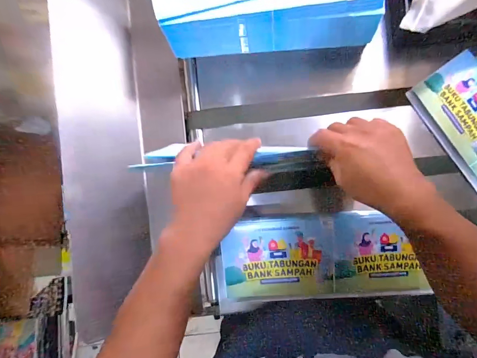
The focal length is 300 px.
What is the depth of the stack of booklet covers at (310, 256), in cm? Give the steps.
Opposite edges: (217, 268), (412, 249)
Actual span ≈ 27.4 cm
Span in pixels = √((412 − 217)² + (268 − 249)²) = 196 px
Depth = focal length × actual span / span in pixels = 300 × 27.4 / 196 = 41.9 cm
